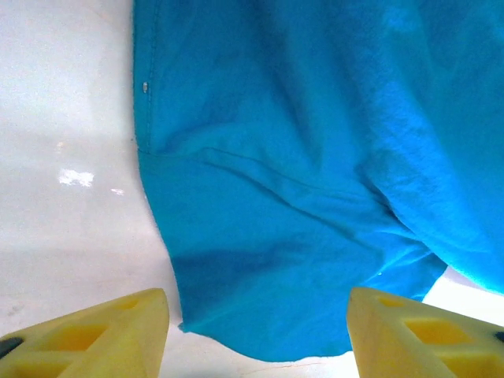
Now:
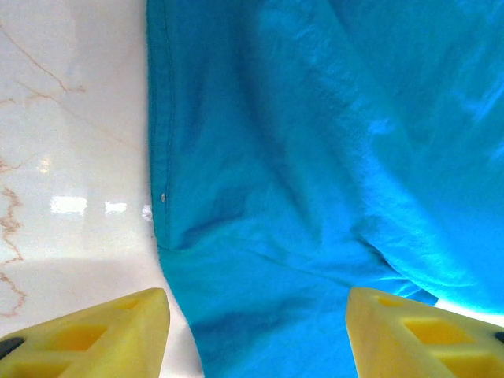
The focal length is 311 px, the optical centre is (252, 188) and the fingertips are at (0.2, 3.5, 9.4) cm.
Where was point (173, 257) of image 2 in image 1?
[153, 165]
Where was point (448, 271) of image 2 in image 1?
[460, 228]
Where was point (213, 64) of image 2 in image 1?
out of view
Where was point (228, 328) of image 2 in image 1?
[212, 264]
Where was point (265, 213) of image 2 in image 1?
[260, 122]
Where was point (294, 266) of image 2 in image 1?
[290, 200]
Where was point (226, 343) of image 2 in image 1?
[209, 279]
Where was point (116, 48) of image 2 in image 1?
out of view
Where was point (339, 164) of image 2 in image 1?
[346, 76]
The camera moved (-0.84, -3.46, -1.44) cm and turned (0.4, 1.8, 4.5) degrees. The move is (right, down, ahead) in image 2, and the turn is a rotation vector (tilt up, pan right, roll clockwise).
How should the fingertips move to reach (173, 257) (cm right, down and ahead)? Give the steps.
Same point in image 1: (153, 165)
Lens distortion: small
With the camera's turn undone = (153, 165) rotated by (-0.4, -1.8, -4.5) degrees = (141, 175)
Shift in y = 175 - 257 = -82 px
Pixels from centre = 175 - 188 = -13 px
Depth = (focal length * move down - pixels from centre * move ahead) / shift = (311 * (-3.46) - (-13) * (-1.44)) / (-82) = (-1076.06 - 18.72) / (-82) = -1094.78 / (-82) = 13.4 cm
Right of the camera = (x - centre x) * depth / focal length = (173 - 252) * 13.4 / 311 = -3.4 cm
Down from the camera = (y - centre y) * depth / focal length = (257 - 188) * 13.4 / 311 = 3.0 cm
From the fingertips = (right, down, depth) - fingertips = (-3.4, 3.0, 13.4) - (0.2, 3.5, 9.4) = (-3.6, -0.5, 4.0) cm
Between the fingers? no
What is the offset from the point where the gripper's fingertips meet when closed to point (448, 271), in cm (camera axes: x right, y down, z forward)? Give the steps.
Same point in image 1: (460, 228)
Lens distortion: small
With the camera's turn undone = (460, 228) rotated by (-0.4, -1.8, -4.5) degrees = (449, 214)
Shift in y = 214 - 271 = -57 px
Pixels from centre = 214 - 188 = 26 px
Depth = (focal length * move down - pixels from centre * move ahead) / shift = (311 * (-3.46) - 26 * (-1.44)) / (-57) = (-1076.06 - (-37.44)) / (-57) = -1038.62 / (-57) = 18.2 cm
Right of the camera = (x - centre x) * depth / focal length = (448 - 252) * 18.2 / 311 = 11.5 cm
Down from the camera = (y - centre y) * depth / focal length = (271 - 188) * 18.2 / 311 = 4.9 cm
From the fingertips = (right, down, depth) - fingertips = (11.5, 4.9, 18.2) - (0.2, 3.5, 9.4) = (11.3, 1.4, 8.8) cm
Between the fingers? no
